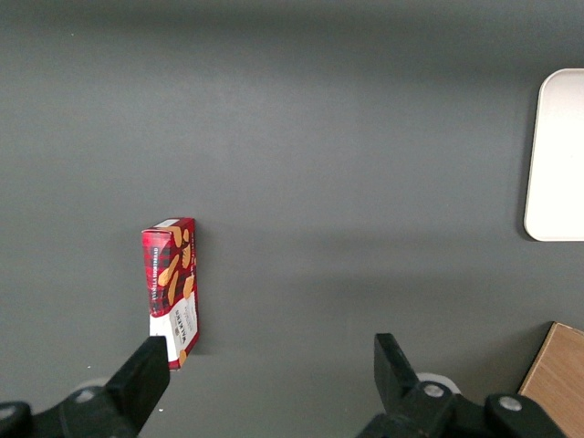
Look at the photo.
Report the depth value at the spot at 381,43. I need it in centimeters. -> 50.4 cm
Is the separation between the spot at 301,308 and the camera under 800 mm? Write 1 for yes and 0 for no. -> 1
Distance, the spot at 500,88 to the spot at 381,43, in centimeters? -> 18.8 cm
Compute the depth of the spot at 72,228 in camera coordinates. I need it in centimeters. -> 53.5 cm
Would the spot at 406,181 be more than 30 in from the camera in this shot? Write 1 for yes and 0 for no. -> 0
